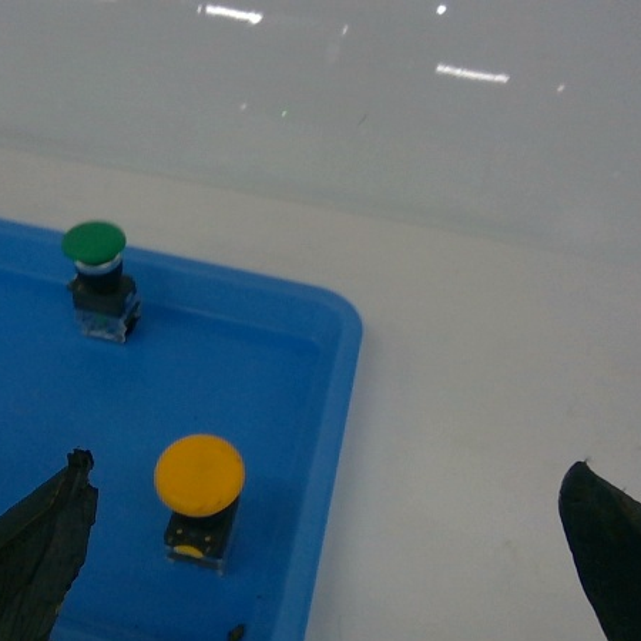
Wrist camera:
1. How wide does the yellow button located at [201, 469] measure? [inches] Digits only.
1.4
2. Can you tell how far the yellow button located at [201, 469] is from the camera? [inches] Digits only.
9.6
